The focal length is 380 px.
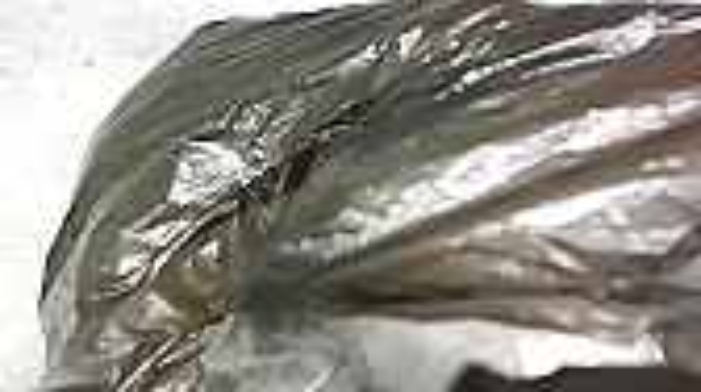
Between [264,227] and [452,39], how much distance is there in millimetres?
90

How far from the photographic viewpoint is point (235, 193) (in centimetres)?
13.4

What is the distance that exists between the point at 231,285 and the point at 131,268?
0.034 m

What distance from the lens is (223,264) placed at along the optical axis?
13.4 cm

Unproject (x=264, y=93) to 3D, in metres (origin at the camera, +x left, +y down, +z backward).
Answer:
(0.030, -0.036, -0.133)

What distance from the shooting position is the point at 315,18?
0.165m

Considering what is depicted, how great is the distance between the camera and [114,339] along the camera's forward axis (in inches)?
5.14

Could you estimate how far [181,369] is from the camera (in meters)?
0.132

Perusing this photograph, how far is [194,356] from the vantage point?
0.437 feet

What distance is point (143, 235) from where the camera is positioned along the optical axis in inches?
5.15

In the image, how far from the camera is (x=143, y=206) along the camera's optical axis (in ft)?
0.434

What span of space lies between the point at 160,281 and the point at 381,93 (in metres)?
0.100

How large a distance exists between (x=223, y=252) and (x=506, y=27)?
12.1 centimetres

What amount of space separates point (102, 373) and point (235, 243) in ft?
0.209

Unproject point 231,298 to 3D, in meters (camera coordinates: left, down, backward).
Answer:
(0.043, 0.037, -0.136)

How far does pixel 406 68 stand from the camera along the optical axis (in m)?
0.125

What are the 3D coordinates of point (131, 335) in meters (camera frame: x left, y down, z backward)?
(0.076, 0.048, -0.131)
